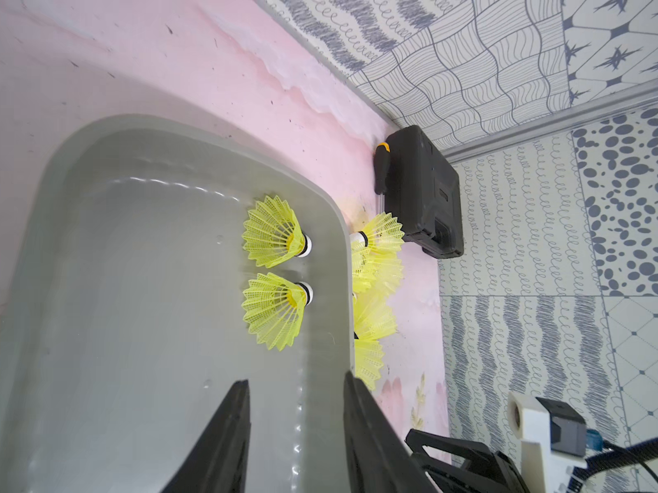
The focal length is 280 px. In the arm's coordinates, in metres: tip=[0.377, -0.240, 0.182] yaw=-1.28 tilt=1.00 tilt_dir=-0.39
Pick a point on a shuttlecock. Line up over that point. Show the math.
Shuttlecock: at (274, 237)
Spot straight below the gripper: (145, 352)
Offset right in the image ≈ 0.101 m
Offset up in the image ≈ 0.097 m
Image right, in the arm's axes = (cos(yaw), sin(yaw)) = (cos(-1.28), sin(-1.28)) = (0.287, -0.958)
Image up, in the arm's axes = (-sin(yaw), cos(yaw)) = (0.958, 0.287)
Move = offset right × image right + offset up × image up = 0.101 × (0.287, -0.958) + 0.097 × (0.958, 0.287) = (0.122, -0.069) m
Goal = tip + move = (0.377, -0.240) + (0.122, -0.069) = (0.499, -0.309) m
Distance to move = √(0.122² + (-0.069)²) = 0.140 m
Lined up to begin with (within 0.02 m)? 0.140 ≥ 0.02, so no
